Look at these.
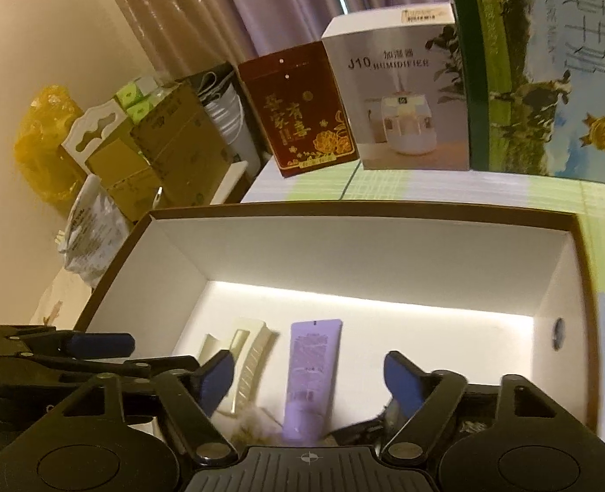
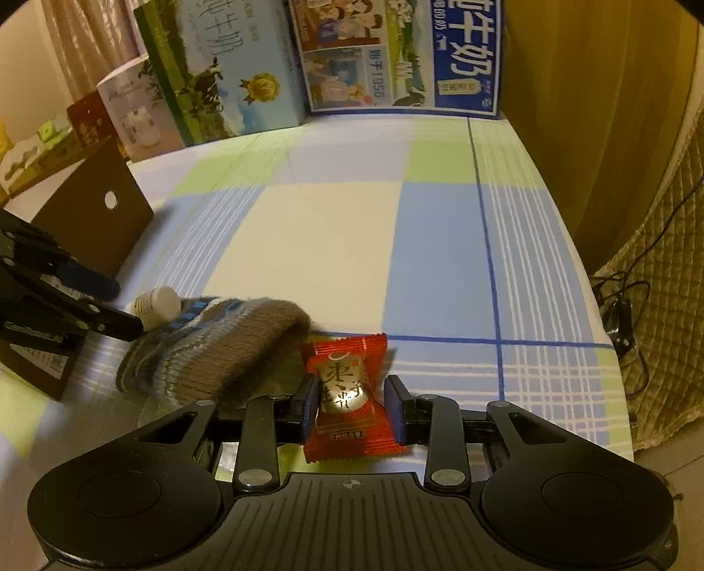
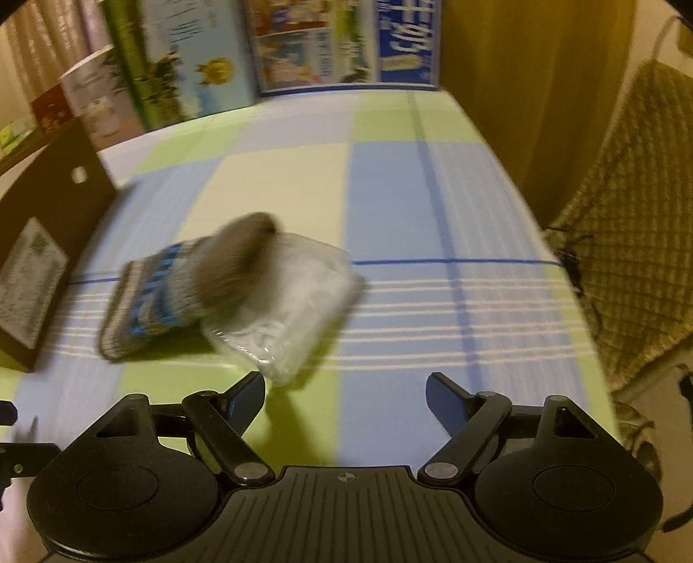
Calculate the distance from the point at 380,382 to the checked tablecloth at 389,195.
0.157 metres

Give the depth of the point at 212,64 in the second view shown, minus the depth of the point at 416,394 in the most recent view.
0.168 metres

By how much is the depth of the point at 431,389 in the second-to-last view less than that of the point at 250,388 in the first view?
0.075 metres

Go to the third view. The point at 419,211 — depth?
0.242 metres

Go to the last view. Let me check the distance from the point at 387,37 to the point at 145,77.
0.362 metres

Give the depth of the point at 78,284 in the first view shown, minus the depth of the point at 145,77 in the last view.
0.718 metres

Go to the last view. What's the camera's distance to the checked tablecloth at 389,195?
0.255 metres

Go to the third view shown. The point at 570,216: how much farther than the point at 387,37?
0.249 metres

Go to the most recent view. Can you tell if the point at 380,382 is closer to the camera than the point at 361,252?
Yes

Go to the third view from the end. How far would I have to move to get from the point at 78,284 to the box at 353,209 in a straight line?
1.249 metres

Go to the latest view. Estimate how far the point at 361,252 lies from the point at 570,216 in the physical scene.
0.641 metres

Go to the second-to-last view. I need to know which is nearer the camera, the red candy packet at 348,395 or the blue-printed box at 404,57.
The red candy packet

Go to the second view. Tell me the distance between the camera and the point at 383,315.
0.212 metres

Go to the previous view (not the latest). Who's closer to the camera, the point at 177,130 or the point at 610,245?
The point at 177,130

